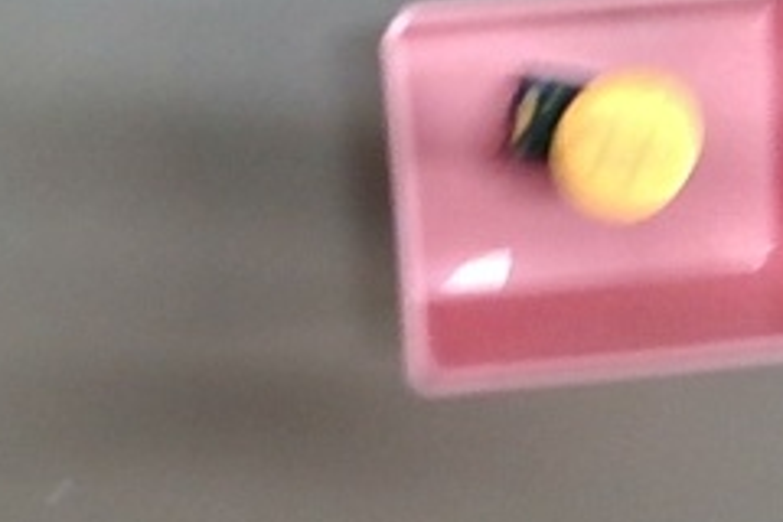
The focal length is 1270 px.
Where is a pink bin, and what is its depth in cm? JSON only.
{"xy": [768, 262], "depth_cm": 43.0}
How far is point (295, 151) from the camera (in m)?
0.420
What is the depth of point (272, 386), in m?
0.436
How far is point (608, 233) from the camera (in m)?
0.428
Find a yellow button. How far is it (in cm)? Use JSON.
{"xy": [631, 135], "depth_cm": 34.2}
